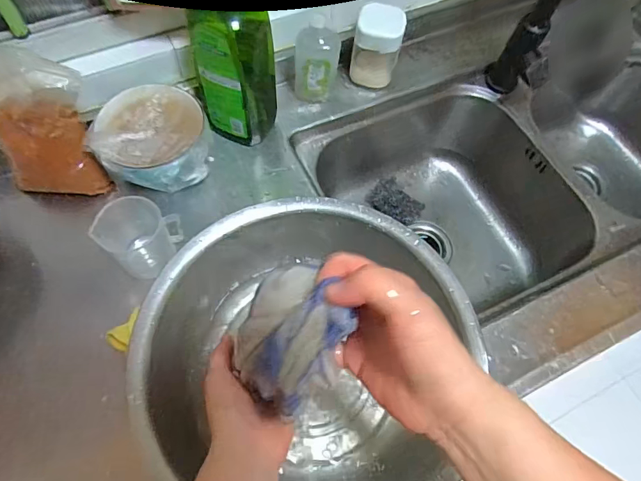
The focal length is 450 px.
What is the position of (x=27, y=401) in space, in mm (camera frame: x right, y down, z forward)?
(-338, 185, 506)

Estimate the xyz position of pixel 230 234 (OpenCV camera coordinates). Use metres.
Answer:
(-0.105, -0.007, 0.518)

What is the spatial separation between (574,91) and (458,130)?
10.66 inches

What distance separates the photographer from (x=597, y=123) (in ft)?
2.90

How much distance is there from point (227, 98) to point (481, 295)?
0.54 meters

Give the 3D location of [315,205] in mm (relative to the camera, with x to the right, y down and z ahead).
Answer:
(-6, -40, 511)

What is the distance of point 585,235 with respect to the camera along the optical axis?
684 mm

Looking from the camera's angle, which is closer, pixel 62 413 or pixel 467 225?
pixel 62 413

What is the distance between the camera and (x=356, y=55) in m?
0.69

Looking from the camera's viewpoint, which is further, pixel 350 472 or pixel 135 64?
pixel 135 64

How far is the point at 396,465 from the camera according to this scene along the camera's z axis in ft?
1.53

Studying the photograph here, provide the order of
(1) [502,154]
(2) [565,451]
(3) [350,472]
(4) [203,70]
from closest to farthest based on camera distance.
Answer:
(2) [565,451]
(3) [350,472]
(4) [203,70]
(1) [502,154]

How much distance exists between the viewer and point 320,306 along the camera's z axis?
0.873ft

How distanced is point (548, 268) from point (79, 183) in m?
0.73

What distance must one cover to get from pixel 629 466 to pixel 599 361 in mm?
273

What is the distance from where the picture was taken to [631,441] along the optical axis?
1.21m

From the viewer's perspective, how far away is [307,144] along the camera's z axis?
2.274 ft

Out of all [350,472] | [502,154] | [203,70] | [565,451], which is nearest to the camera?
[565,451]

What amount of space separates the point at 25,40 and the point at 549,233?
2.614 ft

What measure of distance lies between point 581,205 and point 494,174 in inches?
6.51

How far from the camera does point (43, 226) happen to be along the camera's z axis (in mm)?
589

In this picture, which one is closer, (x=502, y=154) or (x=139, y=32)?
(x=139, y=32)

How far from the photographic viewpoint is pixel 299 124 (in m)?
0.71
